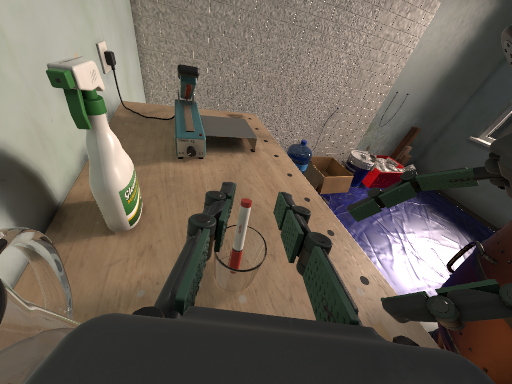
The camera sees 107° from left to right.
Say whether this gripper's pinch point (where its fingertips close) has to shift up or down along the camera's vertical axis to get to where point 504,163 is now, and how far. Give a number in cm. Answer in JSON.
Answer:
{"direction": "up", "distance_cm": 3.7}

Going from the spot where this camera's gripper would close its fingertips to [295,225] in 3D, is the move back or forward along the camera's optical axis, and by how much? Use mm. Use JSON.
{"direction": "back", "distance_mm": 42}

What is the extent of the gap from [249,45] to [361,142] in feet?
5.901

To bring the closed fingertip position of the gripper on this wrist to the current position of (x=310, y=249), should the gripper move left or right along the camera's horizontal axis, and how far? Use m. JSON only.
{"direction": "right", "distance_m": 0.032}

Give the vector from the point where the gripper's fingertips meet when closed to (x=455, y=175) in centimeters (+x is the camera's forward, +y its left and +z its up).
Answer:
(2.2, -20.1, 3.1)

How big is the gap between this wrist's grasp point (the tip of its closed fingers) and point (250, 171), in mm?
444

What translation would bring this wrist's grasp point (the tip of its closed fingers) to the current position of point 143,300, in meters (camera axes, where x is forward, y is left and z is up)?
(0.116, 0.169, -0.149)

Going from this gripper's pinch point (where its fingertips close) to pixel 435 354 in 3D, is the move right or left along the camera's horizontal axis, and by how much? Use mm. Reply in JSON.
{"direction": "right", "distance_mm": 42}

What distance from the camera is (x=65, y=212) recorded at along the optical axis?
1.212 ft

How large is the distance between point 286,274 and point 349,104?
2.171m

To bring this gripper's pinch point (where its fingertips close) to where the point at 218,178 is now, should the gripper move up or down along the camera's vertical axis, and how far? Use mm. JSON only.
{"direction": "up", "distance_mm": 53}

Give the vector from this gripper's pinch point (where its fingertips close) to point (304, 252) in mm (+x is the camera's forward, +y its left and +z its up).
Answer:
(-53, -30, -23)

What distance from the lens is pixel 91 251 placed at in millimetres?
324

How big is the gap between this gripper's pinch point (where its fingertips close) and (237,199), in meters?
0.329

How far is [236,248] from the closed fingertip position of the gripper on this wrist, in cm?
16.1

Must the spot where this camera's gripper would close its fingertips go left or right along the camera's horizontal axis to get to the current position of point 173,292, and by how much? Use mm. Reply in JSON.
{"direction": "left", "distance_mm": 28}

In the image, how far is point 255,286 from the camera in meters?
0.335

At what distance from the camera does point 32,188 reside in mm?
315

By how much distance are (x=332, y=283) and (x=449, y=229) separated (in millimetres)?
2946

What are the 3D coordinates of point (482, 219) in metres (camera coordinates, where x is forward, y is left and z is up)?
(2.426, -2.882, -0.350)
